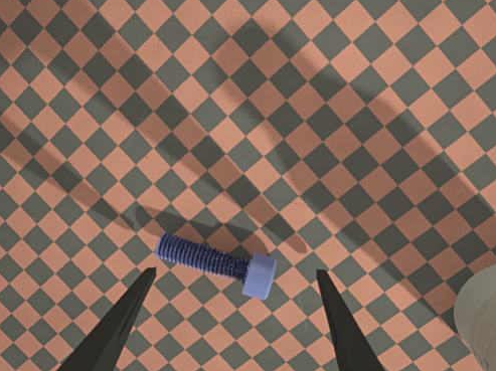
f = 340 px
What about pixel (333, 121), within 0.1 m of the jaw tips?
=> yep
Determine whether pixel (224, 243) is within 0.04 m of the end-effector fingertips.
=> yep
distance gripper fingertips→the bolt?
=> 0.010 m
